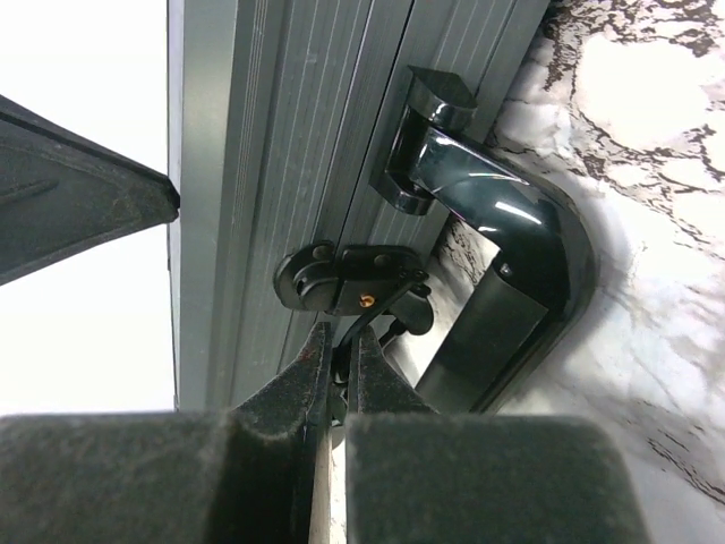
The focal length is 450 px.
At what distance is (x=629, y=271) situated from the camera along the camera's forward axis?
0.11m

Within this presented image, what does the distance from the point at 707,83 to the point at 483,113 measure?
0.188 feet

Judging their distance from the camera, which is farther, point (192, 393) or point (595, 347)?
point (192, 393)

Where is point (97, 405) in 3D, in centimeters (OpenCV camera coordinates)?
(-38.7, 18.9, 63.7)

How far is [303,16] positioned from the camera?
4.19 inches

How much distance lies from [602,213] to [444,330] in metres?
0.08

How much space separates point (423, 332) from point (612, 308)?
6.4 centimetres

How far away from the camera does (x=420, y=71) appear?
0.382ft

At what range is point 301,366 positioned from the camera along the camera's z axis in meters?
0.10

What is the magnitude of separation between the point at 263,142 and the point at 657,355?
114 millimetres

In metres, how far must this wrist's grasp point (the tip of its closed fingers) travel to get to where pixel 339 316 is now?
0.02

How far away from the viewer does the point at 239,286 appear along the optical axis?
154 millimetres

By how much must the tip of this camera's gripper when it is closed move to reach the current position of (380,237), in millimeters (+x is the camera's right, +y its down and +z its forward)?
(11, -33, 8)

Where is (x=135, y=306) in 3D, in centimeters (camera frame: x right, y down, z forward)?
(-29.8, 4.2, 57.3)

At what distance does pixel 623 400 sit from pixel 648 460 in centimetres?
1.5

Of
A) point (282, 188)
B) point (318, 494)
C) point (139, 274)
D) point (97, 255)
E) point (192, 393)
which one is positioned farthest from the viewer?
point (139, 274)

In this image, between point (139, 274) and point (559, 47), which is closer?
point (559, 47)

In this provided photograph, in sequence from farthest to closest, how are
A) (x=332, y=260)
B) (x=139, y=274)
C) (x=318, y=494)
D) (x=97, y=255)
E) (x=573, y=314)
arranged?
(x=139, y=274) → (x=97, y=255) → (x=332, y=260) → (x=573, y=314) → (x=318, y=494)

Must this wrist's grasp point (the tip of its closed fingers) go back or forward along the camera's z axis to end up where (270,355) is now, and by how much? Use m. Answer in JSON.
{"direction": "forward", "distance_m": 0.037}

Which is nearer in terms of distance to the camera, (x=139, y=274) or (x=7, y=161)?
(x=7, y=161)

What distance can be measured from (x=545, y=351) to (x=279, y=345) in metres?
0.10

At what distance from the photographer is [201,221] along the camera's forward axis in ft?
0.46

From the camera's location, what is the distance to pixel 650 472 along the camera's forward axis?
0.349ft

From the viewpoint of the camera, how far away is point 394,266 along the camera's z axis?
0.16 m

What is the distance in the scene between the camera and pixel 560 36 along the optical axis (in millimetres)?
128

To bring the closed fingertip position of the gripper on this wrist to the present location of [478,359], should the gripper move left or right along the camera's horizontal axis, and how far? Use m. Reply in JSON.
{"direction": "right", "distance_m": 0.040}

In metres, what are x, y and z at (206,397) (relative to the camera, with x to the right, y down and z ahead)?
(-0.069, 0.054, 0.194)
